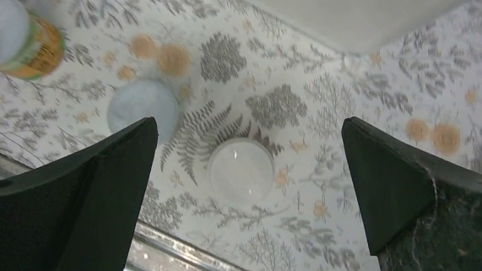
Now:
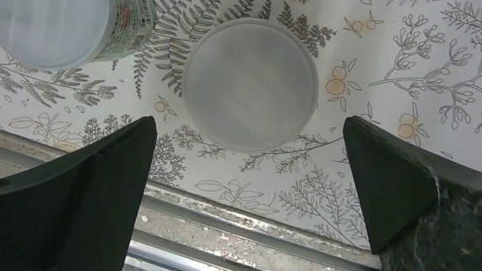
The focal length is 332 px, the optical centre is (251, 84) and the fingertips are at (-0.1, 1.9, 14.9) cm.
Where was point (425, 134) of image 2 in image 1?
[328, 214]
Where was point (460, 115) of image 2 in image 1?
[347, 205]
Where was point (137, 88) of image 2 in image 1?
[161, 164]
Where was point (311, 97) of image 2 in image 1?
[272, 182]
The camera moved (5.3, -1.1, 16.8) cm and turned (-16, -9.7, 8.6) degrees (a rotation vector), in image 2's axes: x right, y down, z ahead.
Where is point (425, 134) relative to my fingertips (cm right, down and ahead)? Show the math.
In image 1: (328, 214)
Lens distortion: small
With the camera's turn undone = (328, 214) rotated by (16, 9.7, -8.6) degrees = (395, 103)
Parallax in y = 103 - 134 = -31 px
Pixels from centre = 103 - 84 = 19 px
Depth = (focal length * move down - pixels from centre * move ahead) / parallax = (332 * (-1.1) - 19 * 16.8) / (-31) = (-365.2 - 319.2) / (-31) = -684.4 / (-31) = 22.1 cm
Right of the camera = (x - centre x) * depth / focal length = (425 - 251) * 22.1 / 332 = 11.6 cm
Down from the camera = (y - centre y) * depth / focal length = (134 - 84) * 22.1 / 332 = 3.3 cm
Offset = (right, down, depth) - fingertips = (11.6, 3.3, 22.1) - (-0.1, 1.9, 14.9) = (11.7, 1.4, 7.2) cm
Is that point where the fingertips would close? no
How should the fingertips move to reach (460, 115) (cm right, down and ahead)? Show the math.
In image 1: (347, 205)
Lens distortion: small
With the camera's turn undone = (347, 205) rotated by (16, 9.7, -8.6) degrees = (415, 92)
Parallax in x = 415 - 460 = -45 px
Pixels from centre = 415 - 251 = 164 px
Depth = (focal length * move right - pixels from centre * move ahead) / parallax = (332 * 5.3 - 164 * 16.8) / (-45) = (1759.6 - 2755.2) / (-45) = -995.6 / (-45) = 22.1 cm
Right of the camera = (x - centre x) * depth / focal length = (460 - 251) * 22.1 / 332 = 13.9 cm
Down from the camera = (y - centre y) * depth / focal length = (115 - 84) * 22.1 / 332 = 2.1 cm
Offset = (right, down, depth) - fingertips = (13.9, 2.1, 22.1) - (-0.1, 1.9, 14.9) = (14.0, 0.2, 7.2) cm
Is that point where the fingertips would close? no
